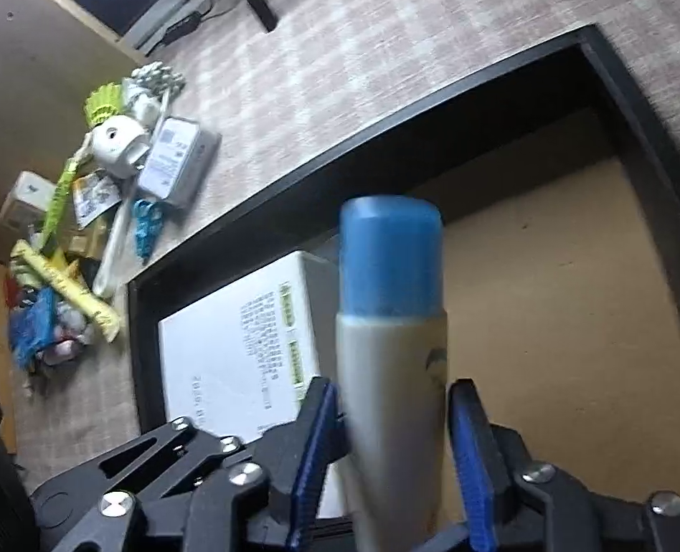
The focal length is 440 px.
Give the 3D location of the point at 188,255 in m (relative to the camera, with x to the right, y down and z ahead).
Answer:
(-0.096, -0.013, 0.269)

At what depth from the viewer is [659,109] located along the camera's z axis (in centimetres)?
16.8

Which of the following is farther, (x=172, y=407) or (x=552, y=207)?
(x=172, y=407)

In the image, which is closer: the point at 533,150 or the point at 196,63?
the point at 533,150

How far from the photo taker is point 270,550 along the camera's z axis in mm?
67

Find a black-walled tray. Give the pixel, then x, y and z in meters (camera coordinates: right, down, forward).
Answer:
(390, 121), at (0.022, -0.071, 0.196)

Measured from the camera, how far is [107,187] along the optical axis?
40.6 cm

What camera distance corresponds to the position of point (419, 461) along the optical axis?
0.107 meters

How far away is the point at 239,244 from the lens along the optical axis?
26.4cm

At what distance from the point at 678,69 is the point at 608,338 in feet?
0.492

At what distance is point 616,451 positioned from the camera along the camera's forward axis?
0.508 ft

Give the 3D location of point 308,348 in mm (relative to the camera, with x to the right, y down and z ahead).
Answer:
(-14, 31, 193)

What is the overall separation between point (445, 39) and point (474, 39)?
20mm

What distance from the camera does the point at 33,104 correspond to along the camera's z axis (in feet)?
1.379

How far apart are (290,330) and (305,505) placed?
12.6 cm

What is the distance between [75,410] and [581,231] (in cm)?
51.7

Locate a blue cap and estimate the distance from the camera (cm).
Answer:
(391, 259), 10.9 cm

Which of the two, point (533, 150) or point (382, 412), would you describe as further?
point (533, 150)

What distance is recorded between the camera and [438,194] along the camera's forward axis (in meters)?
0.227
